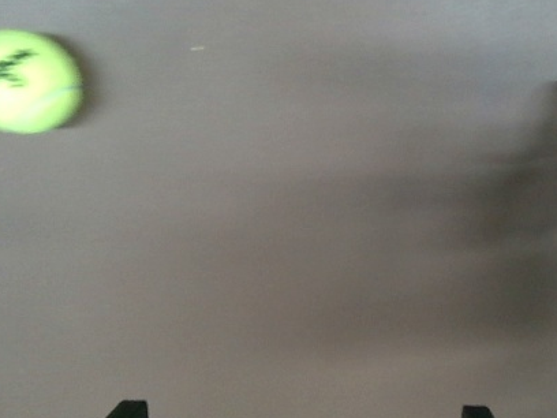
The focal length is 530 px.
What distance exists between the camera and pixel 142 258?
18.59 inches

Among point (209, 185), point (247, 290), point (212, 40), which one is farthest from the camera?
point (247, 290)

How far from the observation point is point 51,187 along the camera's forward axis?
1.460ft

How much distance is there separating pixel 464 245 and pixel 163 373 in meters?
0.317

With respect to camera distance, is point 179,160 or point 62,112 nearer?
point 62,112

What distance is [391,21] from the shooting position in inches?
17.11

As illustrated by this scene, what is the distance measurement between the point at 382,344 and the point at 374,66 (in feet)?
0.901

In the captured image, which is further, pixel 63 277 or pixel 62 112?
pixel 63 277

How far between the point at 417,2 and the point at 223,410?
0.421 m

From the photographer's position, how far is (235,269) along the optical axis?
486 millimetres

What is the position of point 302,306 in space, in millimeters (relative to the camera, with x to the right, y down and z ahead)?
(24, 94, 506)

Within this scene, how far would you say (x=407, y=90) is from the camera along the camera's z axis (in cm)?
45.3

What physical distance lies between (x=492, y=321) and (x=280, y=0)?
0.380 metres

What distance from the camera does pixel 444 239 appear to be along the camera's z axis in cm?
50.2

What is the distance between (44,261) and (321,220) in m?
0.237

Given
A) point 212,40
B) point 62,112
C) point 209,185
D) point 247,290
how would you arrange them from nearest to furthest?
point 62,112, point 212,40, point 209,185, point 247,290

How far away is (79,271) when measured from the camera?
1.539 ft

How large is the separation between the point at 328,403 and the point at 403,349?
3.85 inches

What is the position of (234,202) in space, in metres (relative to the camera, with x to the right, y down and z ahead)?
(-0.037, -0.005, 0.467)

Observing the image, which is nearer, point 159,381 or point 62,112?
point 62,112

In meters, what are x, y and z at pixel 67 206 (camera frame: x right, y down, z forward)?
(-0.170, -0.001, 0.451)

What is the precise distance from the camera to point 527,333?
1.806 feet

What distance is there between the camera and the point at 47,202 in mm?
449
